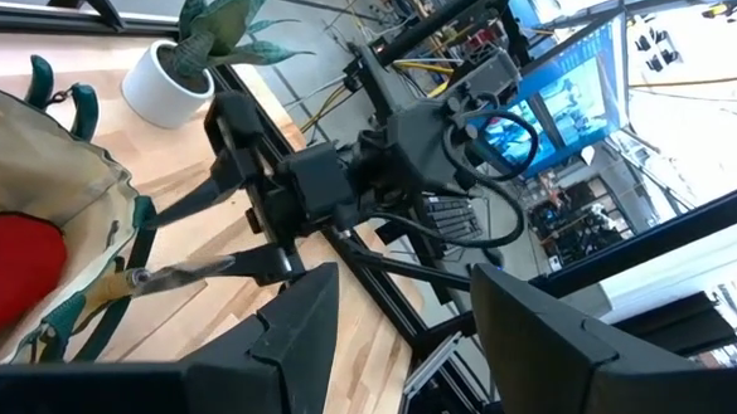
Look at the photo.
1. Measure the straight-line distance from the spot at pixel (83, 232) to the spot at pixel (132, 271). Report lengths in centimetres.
Roughly 6.8 cm in a straight line.
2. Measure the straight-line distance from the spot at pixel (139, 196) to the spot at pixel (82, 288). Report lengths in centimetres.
Roughly 7.2 cm in a straight line.
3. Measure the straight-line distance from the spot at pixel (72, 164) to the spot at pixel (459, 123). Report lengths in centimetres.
Roughly 29.8 cm in a straight line.
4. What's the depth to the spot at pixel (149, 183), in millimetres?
I'd say 517 mm.
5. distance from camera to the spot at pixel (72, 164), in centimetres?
I'd say 30.6 cm.
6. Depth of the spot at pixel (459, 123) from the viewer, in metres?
Close to 0.323 m.
